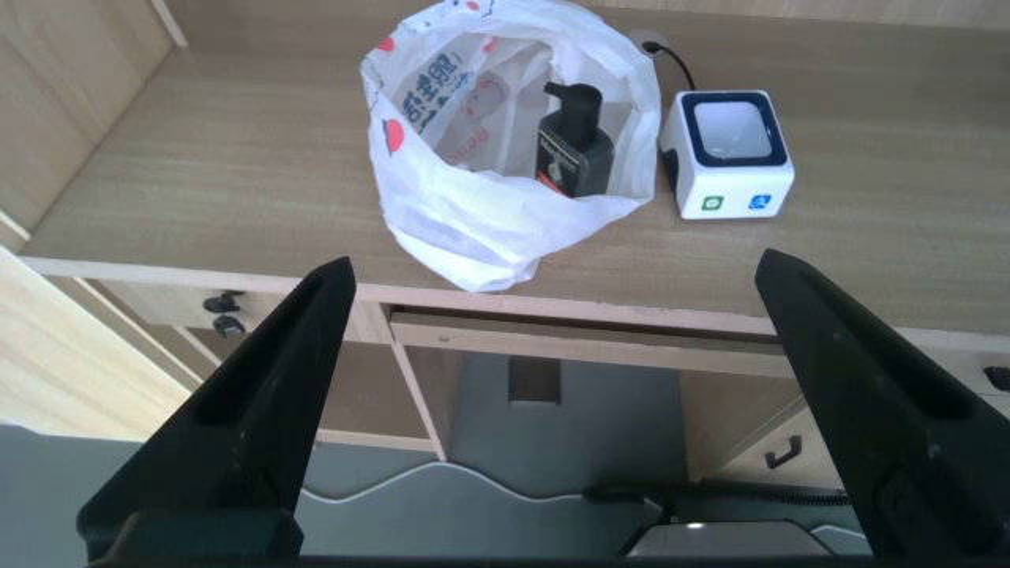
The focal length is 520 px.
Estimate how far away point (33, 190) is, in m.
0.47
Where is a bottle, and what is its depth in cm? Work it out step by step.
Location: (573, 142)
Edge pixels: (572, 196), (580, 84)
Span in pixels = √((580 - 572)² + (196 - 84)²) = 112 px
Real span ≈ 8.8 cm
Depth = focal length × real span / span in pixels = 520 × 8.8 / 112 = 40.9 cm
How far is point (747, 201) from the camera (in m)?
0.48
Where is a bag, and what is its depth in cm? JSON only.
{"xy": [458, 73], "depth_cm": 55.0}
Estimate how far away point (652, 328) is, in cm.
54.3
